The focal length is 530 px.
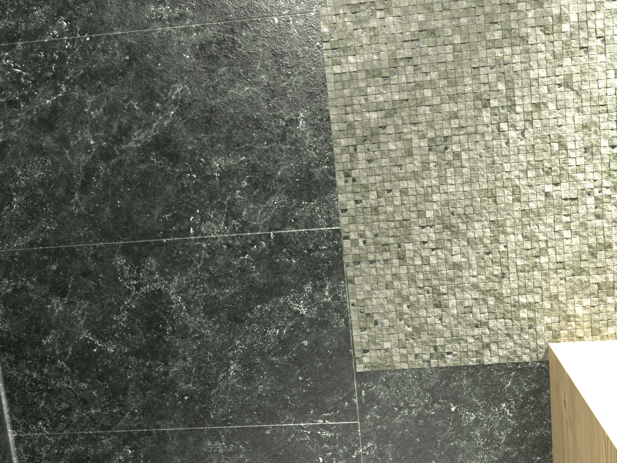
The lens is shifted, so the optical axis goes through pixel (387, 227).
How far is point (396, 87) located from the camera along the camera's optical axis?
134 cm

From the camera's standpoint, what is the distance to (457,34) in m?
1.31

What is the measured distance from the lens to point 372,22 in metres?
1.32

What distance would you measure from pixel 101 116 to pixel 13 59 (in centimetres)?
28

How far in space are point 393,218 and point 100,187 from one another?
2.63 feet

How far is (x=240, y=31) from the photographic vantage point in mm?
1349

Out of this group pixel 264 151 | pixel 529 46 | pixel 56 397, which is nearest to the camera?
pixel 529 46

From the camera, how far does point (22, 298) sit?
1.49 m

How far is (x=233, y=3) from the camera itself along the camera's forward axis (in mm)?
1342

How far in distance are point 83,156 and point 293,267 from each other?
642mm

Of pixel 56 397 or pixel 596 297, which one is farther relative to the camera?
pixel 56 397

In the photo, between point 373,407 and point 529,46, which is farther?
point 373,407

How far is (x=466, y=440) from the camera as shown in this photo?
145cm

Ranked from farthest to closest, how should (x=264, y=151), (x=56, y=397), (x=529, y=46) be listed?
1. (x=56, y=397)
2. (x=264, y=151)
3. (x=529, y=46)

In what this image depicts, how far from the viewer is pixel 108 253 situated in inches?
57.3

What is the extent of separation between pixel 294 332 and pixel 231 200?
15.7 inches

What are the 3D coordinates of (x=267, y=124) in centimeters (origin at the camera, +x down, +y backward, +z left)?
(-27, -138, 31)

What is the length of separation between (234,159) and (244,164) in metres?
0.03

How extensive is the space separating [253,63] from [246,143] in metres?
0.21

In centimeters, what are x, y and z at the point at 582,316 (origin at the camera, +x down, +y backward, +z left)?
(23, -138, -51)

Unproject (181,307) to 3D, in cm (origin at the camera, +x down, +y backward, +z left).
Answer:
(22, -146, 57)

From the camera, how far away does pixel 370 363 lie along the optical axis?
1444mm
